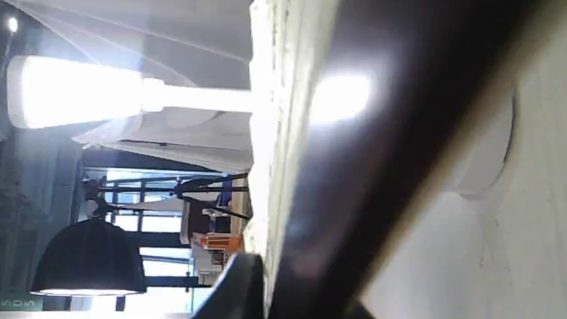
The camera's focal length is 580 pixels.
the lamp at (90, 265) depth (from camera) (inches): 162.8
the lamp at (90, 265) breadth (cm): 68.4
